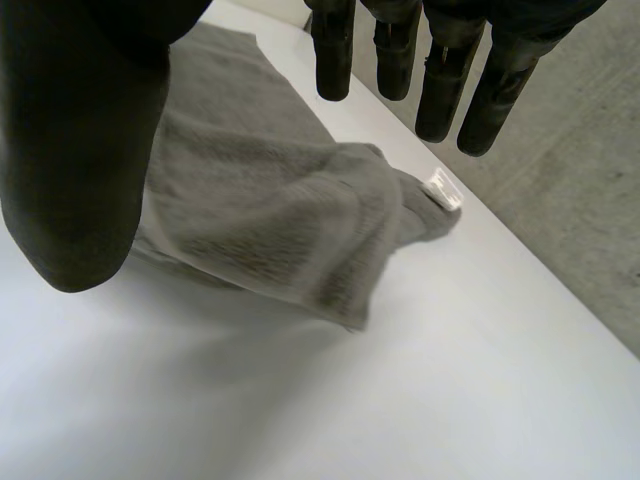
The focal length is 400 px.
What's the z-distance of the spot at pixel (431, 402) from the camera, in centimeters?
About 26.6 centimeters
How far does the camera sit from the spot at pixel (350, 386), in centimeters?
About 24.1 centimeters
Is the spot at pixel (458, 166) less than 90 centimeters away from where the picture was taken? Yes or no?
Yes
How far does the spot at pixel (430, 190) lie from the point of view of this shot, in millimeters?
About 414 millimeters
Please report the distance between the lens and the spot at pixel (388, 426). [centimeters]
About 23.6 centimeters
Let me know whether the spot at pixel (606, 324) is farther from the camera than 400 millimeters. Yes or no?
Yes
